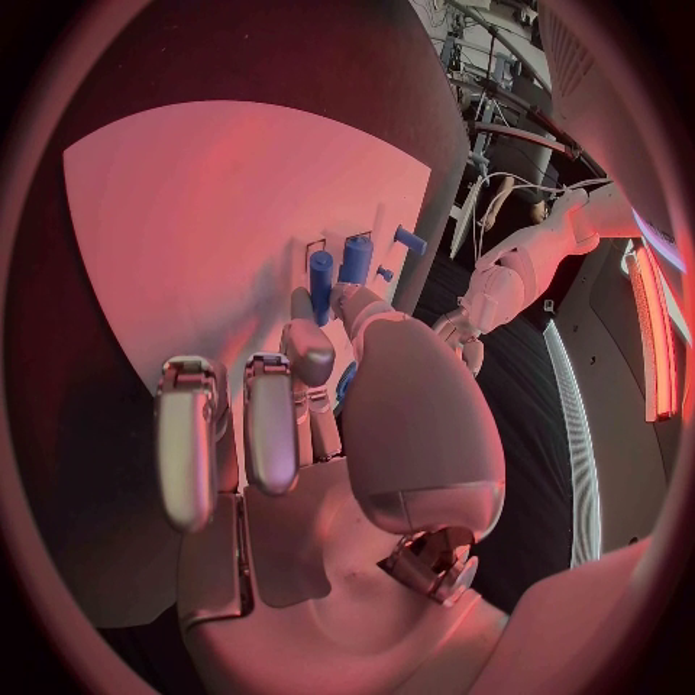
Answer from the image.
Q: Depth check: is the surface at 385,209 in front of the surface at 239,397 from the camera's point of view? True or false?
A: false
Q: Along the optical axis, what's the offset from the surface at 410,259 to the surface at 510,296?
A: -13.3 centimetres
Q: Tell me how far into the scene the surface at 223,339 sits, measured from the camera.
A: 10.7 centimetres
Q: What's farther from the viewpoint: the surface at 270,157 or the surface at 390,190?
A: the surface at 390,190
